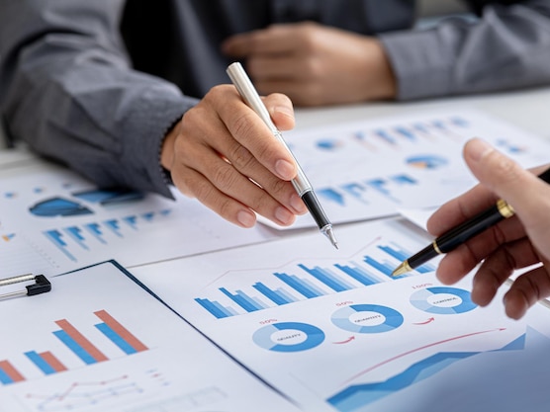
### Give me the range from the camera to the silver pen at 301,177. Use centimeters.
Approximately 78.9 cm.

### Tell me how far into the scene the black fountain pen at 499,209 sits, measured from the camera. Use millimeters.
It's about 709 mm away.

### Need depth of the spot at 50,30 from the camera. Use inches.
Around 41.1 in.

